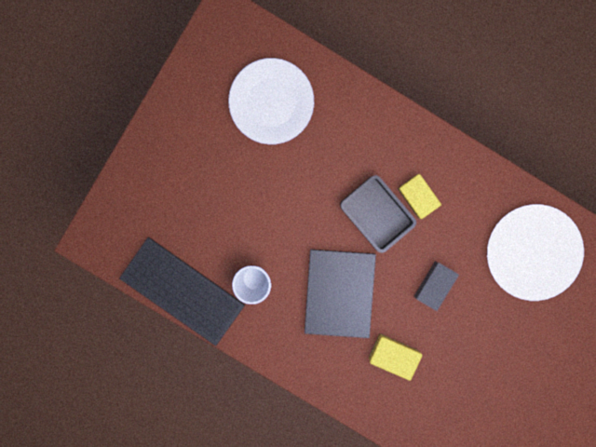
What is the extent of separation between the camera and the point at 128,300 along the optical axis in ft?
6.86

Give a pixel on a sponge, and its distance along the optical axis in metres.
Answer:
(419, 196), 1.387 metres

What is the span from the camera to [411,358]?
4.605 feet

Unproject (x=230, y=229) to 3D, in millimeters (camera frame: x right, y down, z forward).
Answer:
(-172, 15, 1424)

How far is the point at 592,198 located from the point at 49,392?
2.16 m

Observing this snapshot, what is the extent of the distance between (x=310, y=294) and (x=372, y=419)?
1.213ft

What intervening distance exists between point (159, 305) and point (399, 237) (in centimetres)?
62.9

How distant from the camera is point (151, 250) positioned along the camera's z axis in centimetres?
141.3

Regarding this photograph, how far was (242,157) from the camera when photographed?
4.640 feet

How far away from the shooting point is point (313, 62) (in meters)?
1.40

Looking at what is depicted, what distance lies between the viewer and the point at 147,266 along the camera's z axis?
1412 mm

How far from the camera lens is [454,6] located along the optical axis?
203.5 centimetres

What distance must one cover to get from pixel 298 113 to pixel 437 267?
51.8cm

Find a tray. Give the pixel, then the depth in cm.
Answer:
[377,213], 141.9 cm

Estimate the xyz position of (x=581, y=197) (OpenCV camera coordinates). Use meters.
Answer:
(1.051, -0.095, 2.074)

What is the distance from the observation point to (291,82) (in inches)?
54.96
